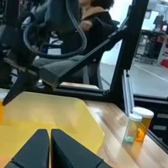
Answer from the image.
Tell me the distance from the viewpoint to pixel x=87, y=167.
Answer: 2.8 in
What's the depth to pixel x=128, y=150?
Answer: 22.0 in
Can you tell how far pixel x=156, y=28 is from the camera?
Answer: 198.8 in
